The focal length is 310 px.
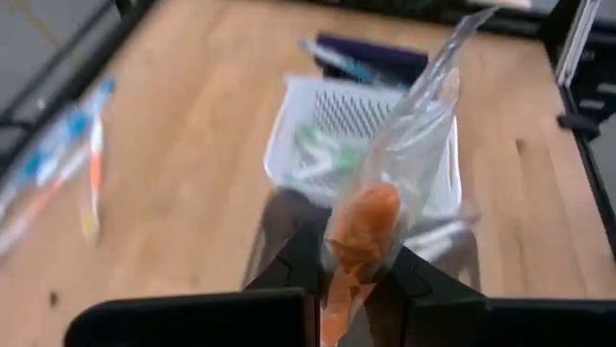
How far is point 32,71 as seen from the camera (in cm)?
157.7

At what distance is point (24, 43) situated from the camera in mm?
1674

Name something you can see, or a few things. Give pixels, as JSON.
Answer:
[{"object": "wrapped toothbrush", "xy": [371, 217]}]

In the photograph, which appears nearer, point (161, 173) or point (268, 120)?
point (161, 173)

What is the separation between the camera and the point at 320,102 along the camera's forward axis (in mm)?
389

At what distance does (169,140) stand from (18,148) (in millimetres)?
171

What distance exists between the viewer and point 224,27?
1.774 ft

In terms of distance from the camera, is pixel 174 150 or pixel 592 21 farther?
pixel 592 21

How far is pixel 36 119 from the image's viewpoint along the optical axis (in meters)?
0.396

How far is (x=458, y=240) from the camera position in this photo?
281mm

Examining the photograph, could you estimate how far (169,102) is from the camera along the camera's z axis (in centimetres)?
44.7

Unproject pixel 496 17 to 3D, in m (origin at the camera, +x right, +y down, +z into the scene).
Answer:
(0.352, -0.300, 0.584)

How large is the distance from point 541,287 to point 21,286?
54.8cm

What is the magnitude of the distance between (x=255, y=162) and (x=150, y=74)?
0.756ft

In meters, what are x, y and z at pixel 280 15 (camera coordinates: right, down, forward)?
(-0.055, -0.294, 0.569)

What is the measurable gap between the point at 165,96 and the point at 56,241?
22.9 centimetres

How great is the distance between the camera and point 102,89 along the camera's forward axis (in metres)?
0.448

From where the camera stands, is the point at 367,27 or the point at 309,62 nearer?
the point at 309,62
